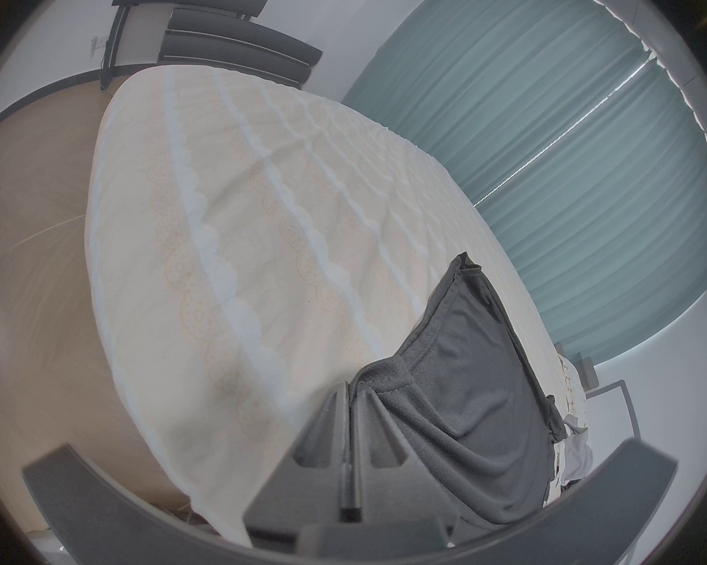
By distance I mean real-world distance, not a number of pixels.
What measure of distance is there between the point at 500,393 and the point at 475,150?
163.0 cm

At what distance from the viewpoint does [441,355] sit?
17.6 cm

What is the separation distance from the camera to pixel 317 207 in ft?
0.583

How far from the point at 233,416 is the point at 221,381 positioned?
1.8cm

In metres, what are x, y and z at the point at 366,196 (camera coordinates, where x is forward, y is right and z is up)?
(0.246, 0.017, 0.109)

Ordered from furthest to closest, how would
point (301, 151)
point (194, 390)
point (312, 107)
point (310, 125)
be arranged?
1. point (312, 107)
2. point (310, 125)
3. point (301, 151)
4. point (194, 390)

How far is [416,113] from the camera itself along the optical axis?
1.342 metres

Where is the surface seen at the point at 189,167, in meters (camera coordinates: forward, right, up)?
(0.114, -0.123, 0.087)

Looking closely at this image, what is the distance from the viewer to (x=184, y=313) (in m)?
0.082

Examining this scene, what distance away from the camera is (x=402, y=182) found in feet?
1.229

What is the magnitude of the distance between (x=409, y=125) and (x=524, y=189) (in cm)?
102.6

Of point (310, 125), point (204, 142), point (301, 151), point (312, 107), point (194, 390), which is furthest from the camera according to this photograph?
point (312, 107)

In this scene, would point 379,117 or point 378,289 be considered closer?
point 378,289

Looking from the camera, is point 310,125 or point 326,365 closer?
point 326,365

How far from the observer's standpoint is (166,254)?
0.086 meters

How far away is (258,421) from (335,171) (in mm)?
257

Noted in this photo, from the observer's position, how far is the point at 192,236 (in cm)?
9.9

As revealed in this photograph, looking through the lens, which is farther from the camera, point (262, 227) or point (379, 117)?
point (379, 117)

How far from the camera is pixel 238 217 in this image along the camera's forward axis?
0.124m

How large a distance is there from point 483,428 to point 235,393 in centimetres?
23.3

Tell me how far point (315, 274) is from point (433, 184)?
1.951 ft

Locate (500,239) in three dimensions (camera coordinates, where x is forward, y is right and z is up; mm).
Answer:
(1268, 1062, 311)

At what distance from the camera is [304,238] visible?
0.496 ft
